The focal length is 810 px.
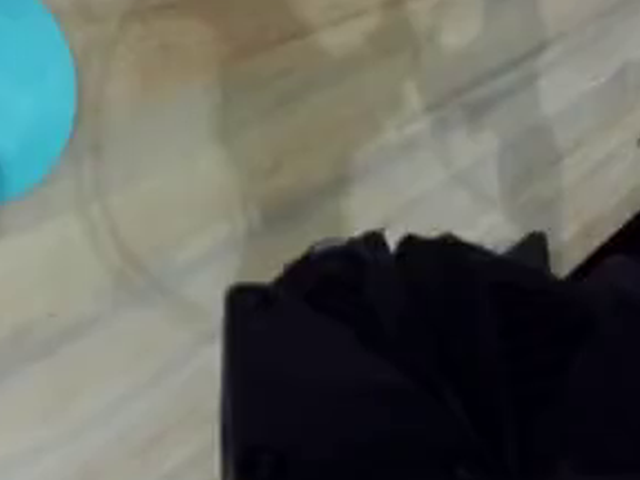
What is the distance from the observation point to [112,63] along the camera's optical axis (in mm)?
429

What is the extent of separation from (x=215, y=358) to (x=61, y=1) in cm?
23.4

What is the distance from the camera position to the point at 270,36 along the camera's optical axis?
1.699 ft

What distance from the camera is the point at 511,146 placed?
0.76 metres

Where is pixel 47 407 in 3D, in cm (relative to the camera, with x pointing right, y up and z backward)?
(-14.4, -8.9, -42.0)

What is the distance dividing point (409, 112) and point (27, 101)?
1.083ft

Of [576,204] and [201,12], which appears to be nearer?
[201,12]

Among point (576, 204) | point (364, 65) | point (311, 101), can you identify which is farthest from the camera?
point (576, 204)

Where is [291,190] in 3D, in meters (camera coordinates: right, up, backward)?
(-0.020, 0.033, -0.547)

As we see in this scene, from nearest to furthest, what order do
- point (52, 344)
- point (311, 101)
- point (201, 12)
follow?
point (52, 344) < point (201, 12) < point (311, 101)

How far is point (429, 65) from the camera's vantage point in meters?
0.65

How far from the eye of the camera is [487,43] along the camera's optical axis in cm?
71.1

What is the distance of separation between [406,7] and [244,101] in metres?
0.18

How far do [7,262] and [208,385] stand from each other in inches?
6.41

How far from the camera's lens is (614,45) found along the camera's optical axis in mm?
897

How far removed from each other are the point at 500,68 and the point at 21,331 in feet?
1.61

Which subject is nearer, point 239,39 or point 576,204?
point 239,39

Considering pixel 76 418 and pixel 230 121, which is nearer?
pixel 76 418

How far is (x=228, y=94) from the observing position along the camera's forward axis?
496 mm

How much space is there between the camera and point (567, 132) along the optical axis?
2.737ft

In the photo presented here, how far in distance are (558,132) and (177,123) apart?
47.3 cm

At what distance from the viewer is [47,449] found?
42.3 cm

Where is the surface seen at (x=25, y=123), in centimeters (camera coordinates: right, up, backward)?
(-14.7, 5.8, -38.9)
